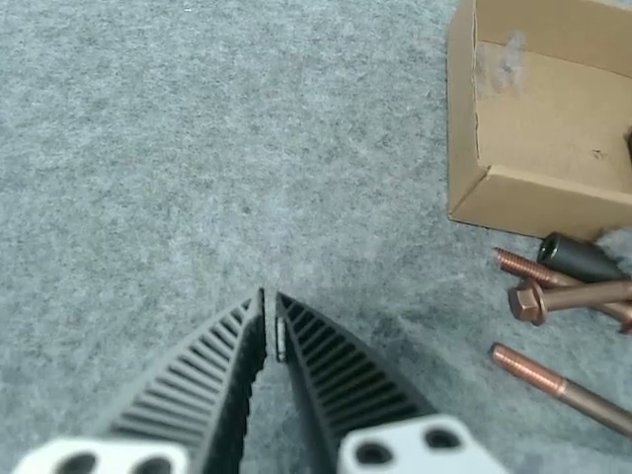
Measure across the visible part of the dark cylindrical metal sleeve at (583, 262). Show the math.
Real size ≈ 1.7 cm
Endpoints: (578, 278), (591, 244)
Size in pixels = sqrt((591 - 578)^2 + (278 - 244)^2) = 36 px
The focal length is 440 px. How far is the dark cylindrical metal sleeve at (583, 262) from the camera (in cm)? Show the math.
Depth = focal length * real size / size in pixels = 440 * 1.7 / 36 = 20.8 cm
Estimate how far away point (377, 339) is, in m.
0.184
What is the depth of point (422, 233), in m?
0.214
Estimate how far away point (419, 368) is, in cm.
17.9
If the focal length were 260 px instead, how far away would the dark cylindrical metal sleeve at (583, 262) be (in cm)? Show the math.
Depth = focal length * real size / size in pixels = 260 * 1.7 / 36 = 12.3 cm
